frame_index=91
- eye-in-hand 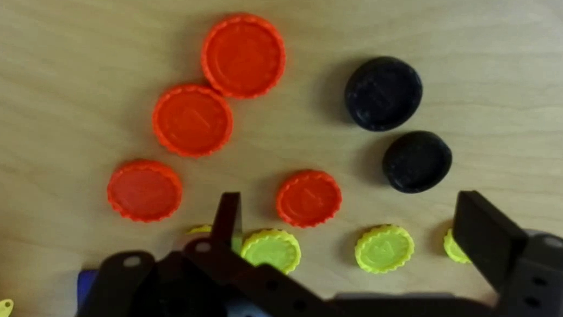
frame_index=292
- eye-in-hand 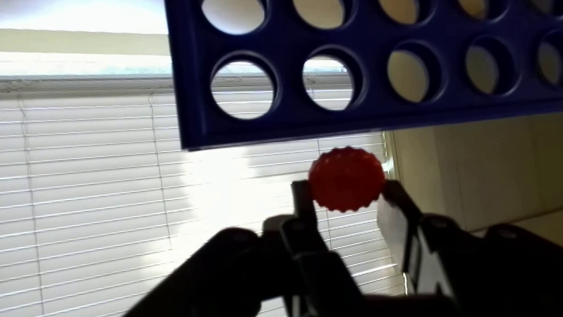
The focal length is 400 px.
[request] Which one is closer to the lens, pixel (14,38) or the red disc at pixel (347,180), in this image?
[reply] the red disc at pixel (347,180)
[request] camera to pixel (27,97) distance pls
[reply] ~62.7 cm
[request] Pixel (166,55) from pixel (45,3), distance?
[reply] ~24.0 cm
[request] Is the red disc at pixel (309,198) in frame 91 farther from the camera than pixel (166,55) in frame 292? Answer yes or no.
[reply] no
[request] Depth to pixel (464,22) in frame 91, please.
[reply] ~15.9 cm
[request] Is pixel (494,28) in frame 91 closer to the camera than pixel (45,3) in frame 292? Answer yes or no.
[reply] yes
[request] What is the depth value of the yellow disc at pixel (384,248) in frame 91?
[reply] ~21.9 cm
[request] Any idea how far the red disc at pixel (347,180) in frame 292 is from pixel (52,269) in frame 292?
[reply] ~62.2 cm
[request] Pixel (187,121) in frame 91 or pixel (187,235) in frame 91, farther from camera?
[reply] pixel (187,235) in frame 91
